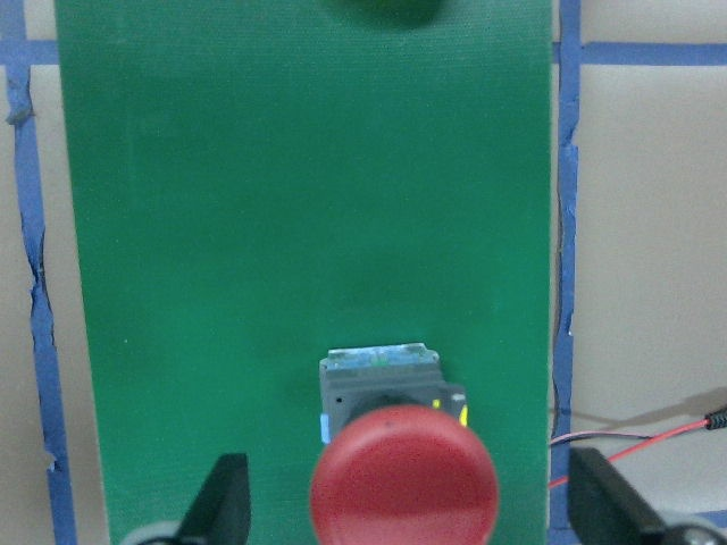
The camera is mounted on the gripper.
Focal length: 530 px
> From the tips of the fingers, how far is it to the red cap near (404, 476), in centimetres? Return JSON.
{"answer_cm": 1.5}
